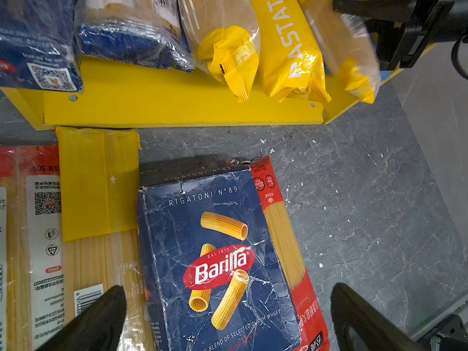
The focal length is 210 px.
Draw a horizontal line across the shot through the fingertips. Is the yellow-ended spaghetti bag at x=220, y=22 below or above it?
above

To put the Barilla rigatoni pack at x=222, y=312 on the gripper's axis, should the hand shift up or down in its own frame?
down

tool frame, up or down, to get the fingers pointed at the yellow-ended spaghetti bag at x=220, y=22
up

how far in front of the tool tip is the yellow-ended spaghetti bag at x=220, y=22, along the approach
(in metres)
0.138 m

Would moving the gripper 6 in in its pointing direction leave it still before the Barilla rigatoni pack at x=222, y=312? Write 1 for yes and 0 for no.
0

